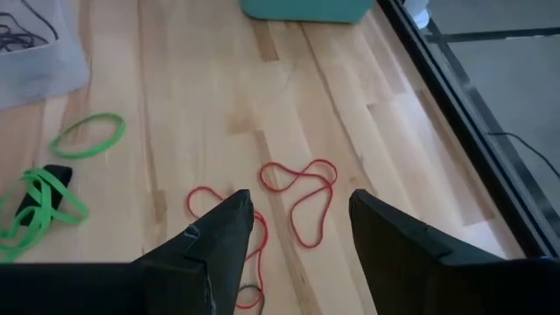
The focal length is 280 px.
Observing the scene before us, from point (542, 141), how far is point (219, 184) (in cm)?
180.1

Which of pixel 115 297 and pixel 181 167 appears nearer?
pixel 115 297

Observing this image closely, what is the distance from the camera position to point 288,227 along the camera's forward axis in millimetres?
269

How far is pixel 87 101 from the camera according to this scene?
30.4cm

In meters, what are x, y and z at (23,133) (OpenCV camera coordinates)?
(-0.254, -0.021, 0.279)

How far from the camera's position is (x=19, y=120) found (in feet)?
0.94

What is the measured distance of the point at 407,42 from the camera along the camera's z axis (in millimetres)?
397

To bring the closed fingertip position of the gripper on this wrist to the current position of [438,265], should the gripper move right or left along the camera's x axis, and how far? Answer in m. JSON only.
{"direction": "right", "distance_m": 0.023}

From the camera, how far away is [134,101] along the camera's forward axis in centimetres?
31.0

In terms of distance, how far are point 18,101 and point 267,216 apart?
11.01 inches

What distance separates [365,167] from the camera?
30.8 centimetres

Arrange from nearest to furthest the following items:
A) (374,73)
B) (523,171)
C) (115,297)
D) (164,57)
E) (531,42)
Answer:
(115,297), (164,57), (374,73), (523,171), (531,42)

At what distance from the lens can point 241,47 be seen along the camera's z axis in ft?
1.19

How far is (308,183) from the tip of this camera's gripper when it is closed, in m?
0.18

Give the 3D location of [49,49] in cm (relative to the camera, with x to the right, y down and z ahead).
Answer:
(-20.9, -9.6, 25.7)

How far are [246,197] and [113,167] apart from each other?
0.761ft

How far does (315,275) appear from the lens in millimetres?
254

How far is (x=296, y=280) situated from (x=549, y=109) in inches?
77.29

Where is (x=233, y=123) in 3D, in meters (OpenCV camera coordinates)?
(-0.050, -0.034, 0.313)

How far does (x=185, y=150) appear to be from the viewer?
29.2 centimetres

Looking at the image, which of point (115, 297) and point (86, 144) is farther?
point (86, 144)

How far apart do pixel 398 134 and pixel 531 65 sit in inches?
77.52

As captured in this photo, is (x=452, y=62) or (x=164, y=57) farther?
(x=452, y=62)

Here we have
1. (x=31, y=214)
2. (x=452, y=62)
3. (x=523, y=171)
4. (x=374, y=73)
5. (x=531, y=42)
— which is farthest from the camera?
(x=531, y=42)

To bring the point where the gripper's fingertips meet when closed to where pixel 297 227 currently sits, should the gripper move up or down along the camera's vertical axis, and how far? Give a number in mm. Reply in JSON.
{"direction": "down", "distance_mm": 51}

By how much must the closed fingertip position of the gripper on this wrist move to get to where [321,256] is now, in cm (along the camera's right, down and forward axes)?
(2.9, 7.5, 15.2)

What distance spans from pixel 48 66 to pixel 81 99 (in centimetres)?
4.2
